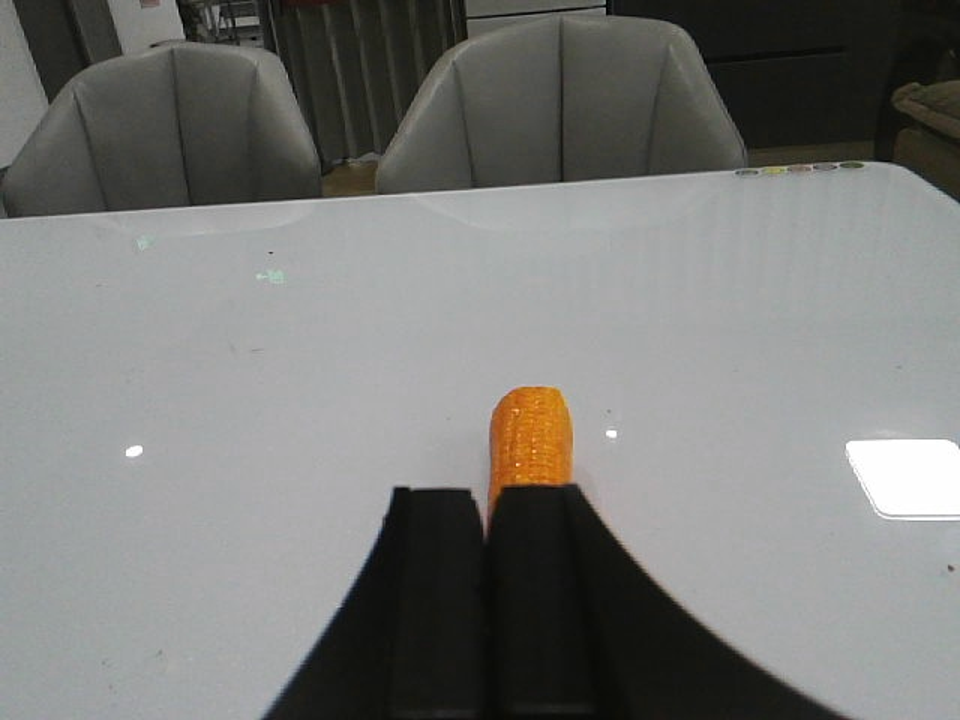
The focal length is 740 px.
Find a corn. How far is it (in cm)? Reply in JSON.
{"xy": [531, 428], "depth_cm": 36.5}
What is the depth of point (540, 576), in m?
0.097
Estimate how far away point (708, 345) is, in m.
0.512
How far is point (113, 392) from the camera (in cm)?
53.0
